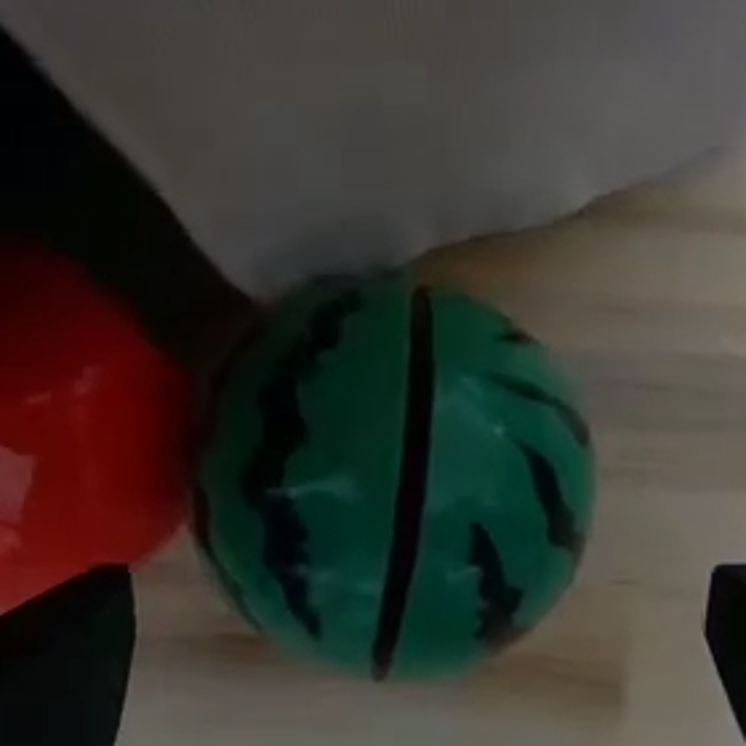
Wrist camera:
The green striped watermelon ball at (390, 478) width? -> Roughly 5.3 centimetres.
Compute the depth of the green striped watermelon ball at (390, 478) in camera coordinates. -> Maybe 10.5 centimetres.
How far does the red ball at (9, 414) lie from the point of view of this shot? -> That's 11.4 centimetres.
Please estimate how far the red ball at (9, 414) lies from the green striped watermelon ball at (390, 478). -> Somewhere around 5.2 centimetres.
